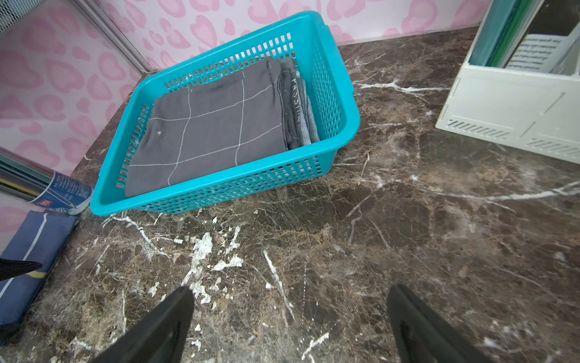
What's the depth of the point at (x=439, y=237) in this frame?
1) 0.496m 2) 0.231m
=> 2) 0.231m
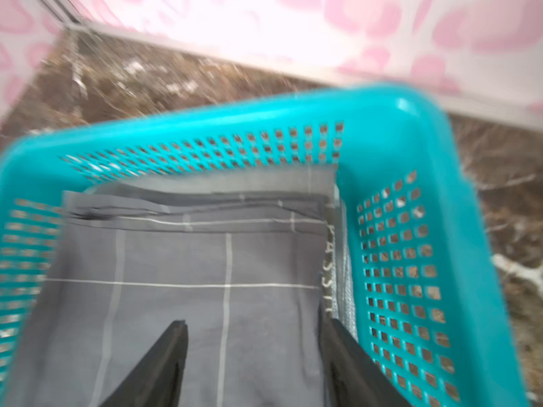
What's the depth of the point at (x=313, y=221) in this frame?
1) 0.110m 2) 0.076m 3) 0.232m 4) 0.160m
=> 4) 0.160m
